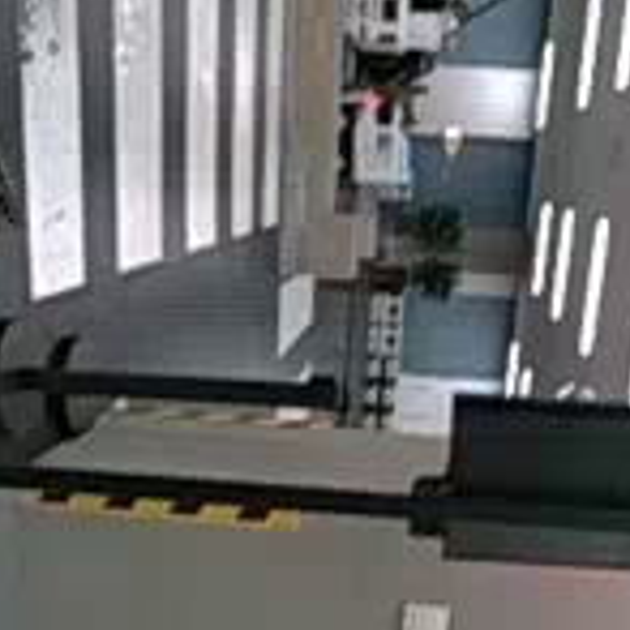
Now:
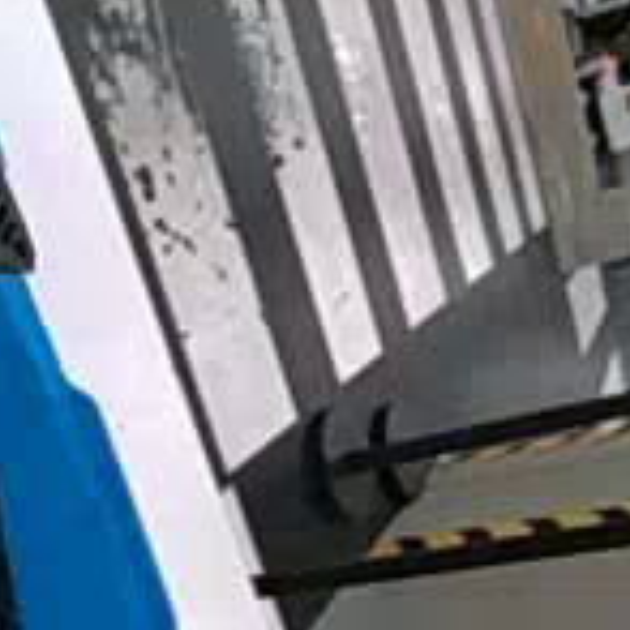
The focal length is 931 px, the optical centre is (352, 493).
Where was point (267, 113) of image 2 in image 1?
[29, 3]
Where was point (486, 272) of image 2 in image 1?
[207, 246]
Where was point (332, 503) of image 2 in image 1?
out of view
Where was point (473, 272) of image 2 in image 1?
[195, 241]
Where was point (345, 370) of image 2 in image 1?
[40, 288]
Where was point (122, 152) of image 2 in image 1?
out of view
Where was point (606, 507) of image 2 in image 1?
[257, 484]
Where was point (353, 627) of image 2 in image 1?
out of view
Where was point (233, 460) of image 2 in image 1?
out of view
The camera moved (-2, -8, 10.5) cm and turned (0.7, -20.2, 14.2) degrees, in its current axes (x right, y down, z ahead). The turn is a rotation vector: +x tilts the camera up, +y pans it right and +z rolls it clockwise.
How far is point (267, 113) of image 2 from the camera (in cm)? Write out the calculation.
Match in image 1: (29, 3)
Lens distortion: too large to triangulate
Estimated depth ≈ 251.0 cm
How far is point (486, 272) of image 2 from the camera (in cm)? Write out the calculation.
Match in image 1: (207, 246)
Lens distortion: small
Without the rotation = (207, 246) rotated by (-0.7, 20.2, -14.2) degrees = (480, 261)
Disparity in y = 261 - 272 = -11 px
Pixels from centre = 261 - 493 = -232 px
Depth = (focal length × move down - pixels from centre × move ahead) / disparity = (931 × (-8) - (-232) × 10.5) / (-11) = (-7448 - (-2436)) / (-11) = -5012 / (-11) = 455.6 cm
